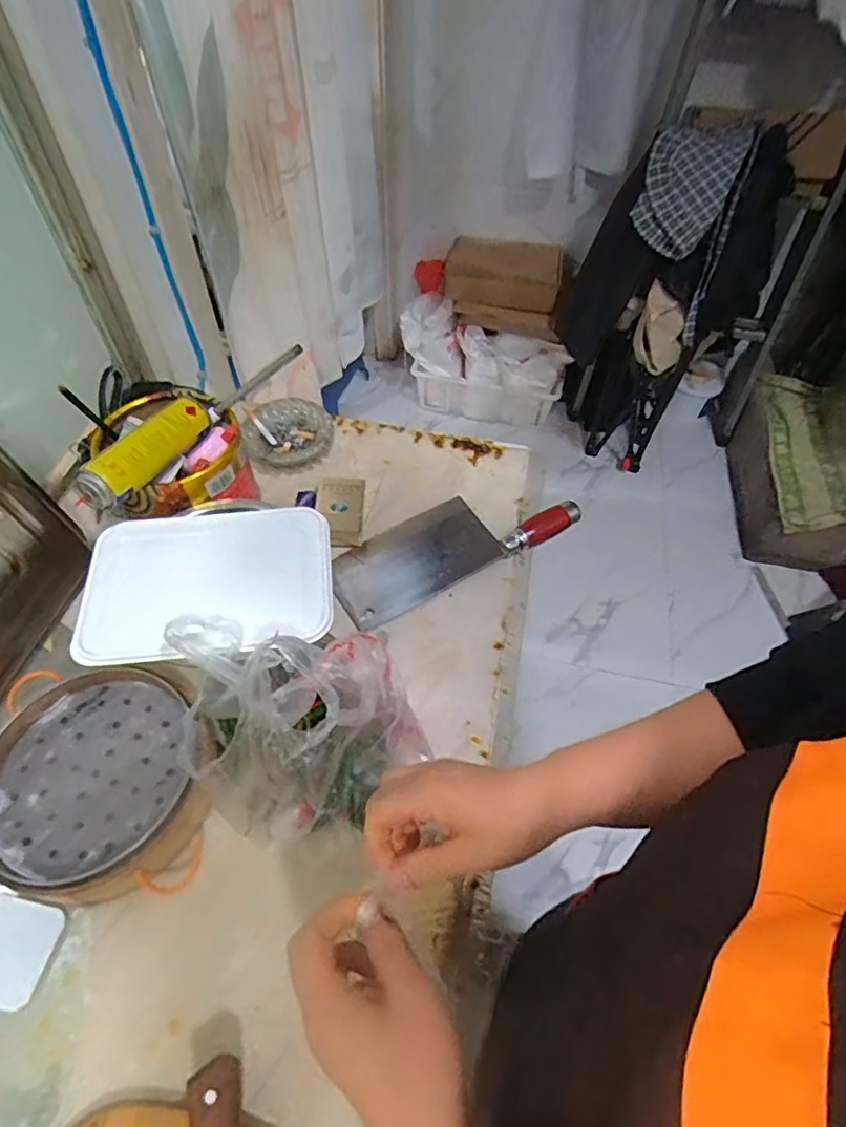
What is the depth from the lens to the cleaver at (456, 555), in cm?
66.3
